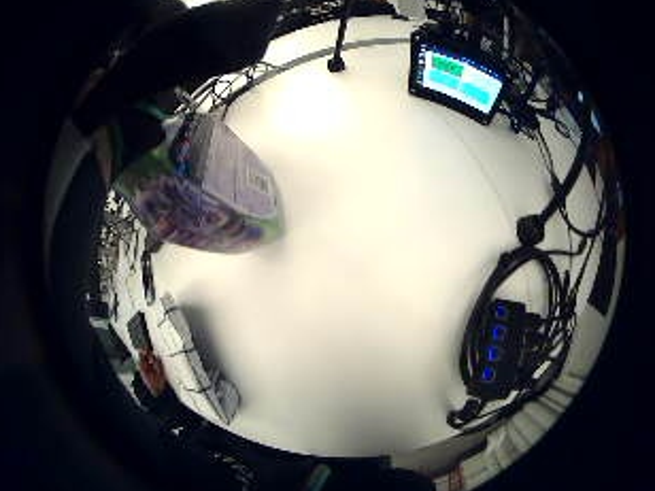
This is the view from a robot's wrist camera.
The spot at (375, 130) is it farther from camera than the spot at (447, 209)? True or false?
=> true
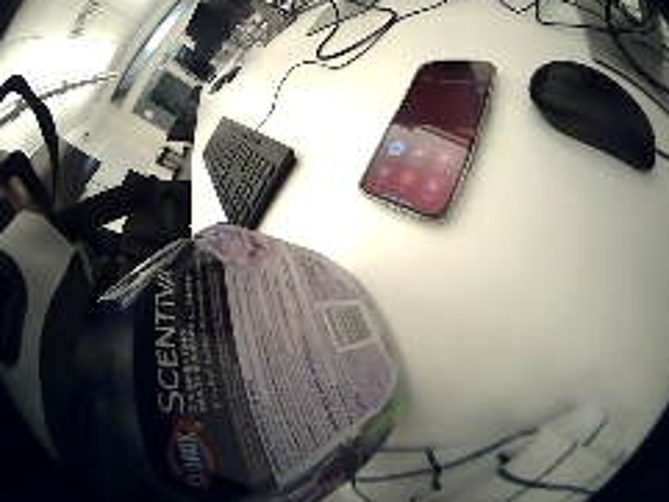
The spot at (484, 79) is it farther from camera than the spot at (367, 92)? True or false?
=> false
